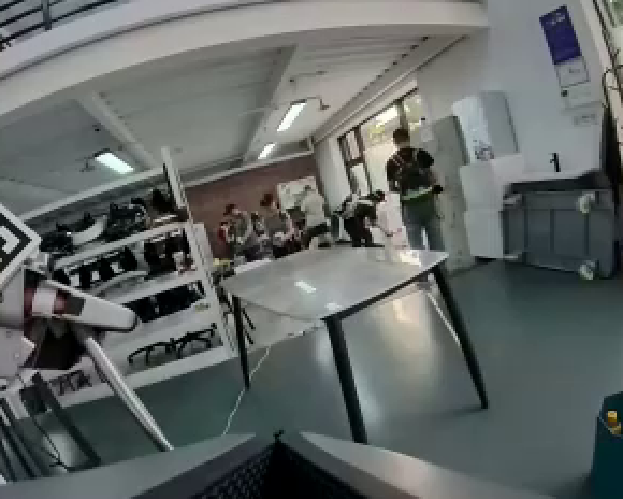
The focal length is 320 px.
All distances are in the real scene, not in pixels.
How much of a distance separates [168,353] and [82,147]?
2.791 m

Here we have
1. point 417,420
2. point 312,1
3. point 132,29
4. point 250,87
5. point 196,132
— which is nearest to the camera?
point 417,420

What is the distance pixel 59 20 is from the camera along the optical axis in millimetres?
1858

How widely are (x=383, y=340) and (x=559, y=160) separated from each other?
7.766ft

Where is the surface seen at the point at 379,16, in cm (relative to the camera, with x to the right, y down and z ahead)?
(60.3, -199.1, 247.6)

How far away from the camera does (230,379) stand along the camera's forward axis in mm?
2096

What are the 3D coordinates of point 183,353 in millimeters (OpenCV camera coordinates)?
(-1499, 1223, 3522)

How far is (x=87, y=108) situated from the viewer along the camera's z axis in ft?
7.989

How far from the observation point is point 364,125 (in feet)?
15.849

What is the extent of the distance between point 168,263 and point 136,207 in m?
0.538

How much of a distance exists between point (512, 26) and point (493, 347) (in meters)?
2.941

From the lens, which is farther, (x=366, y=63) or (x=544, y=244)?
(x=366, y=63)

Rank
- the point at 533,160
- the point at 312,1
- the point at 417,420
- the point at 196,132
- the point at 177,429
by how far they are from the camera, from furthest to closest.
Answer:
the point at 196,132 → the point at 533,160 → the point at 312,1 → the point at 177,429 → the point at 417,420

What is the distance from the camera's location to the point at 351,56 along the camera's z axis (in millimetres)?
3640

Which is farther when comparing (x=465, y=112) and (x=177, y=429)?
(x=465, y=112)

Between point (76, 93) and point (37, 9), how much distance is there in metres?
0.883

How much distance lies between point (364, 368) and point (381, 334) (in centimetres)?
45.4

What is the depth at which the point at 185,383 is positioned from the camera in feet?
7.160

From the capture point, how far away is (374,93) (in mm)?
4749

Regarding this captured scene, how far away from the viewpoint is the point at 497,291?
2441 millimetres

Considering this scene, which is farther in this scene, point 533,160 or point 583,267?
point 533,160

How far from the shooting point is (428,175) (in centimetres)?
318.5

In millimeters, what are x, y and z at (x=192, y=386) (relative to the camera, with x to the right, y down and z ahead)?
(-851, 981, 2117)
